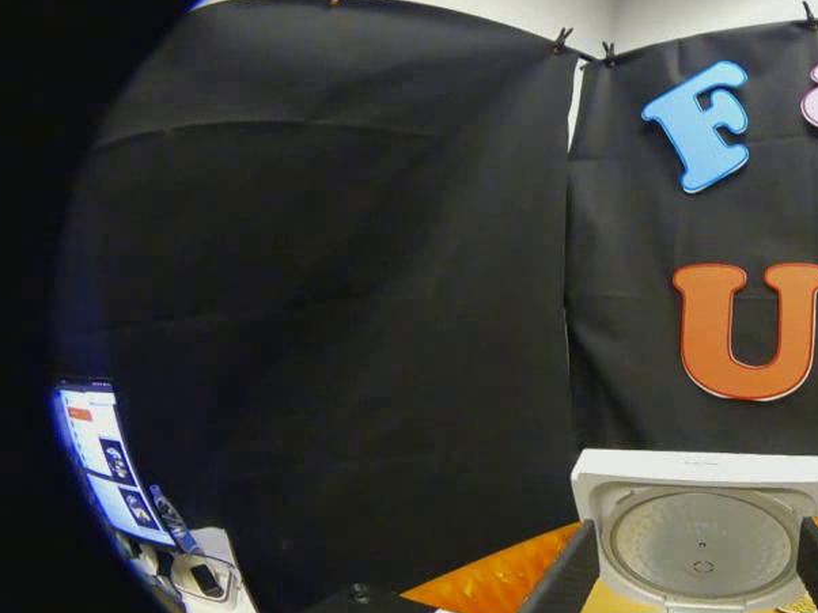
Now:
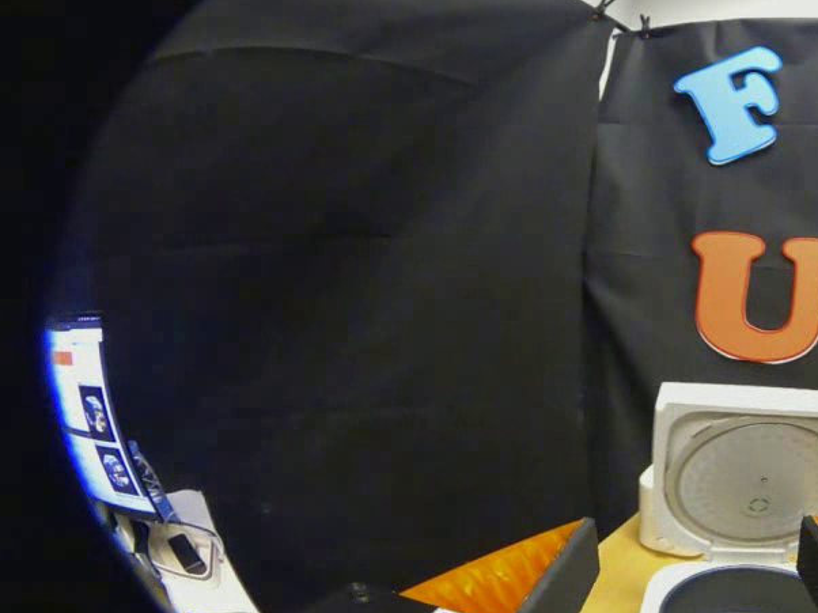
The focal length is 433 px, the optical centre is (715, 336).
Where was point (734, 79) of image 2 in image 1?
[700, 99]
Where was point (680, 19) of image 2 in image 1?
[645, 42]
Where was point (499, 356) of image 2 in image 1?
[488, 404]
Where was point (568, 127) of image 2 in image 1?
[538, 168]
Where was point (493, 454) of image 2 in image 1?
[491, 498]
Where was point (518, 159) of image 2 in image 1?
[488, 208]
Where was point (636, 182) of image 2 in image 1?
[613, 218]
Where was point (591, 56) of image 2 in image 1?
[557, 92]
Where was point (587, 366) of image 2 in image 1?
[582, 408]
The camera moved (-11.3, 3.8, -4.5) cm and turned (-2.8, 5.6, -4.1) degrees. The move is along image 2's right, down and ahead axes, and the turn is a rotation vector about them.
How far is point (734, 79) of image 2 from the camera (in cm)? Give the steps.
Same point in image 1: (700, 99)
Lens distortion: too large to triangulate
Estimated depth ≈ 87.7 cm
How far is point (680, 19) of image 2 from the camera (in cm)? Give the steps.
Same point in image 1: (645, 42)
Lens distortion: too large to triangulate
Estimated depth ≈ 90.0 cm
